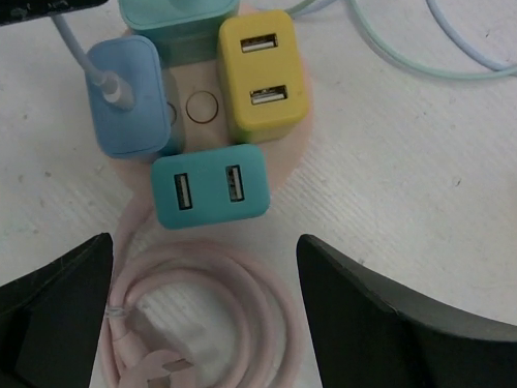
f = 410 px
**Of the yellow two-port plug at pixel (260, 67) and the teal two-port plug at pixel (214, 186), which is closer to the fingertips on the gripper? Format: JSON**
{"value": "teal two-port plug"}

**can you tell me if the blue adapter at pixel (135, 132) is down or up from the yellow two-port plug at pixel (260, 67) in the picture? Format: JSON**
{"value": "down"}

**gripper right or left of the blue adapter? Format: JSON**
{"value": "right"}

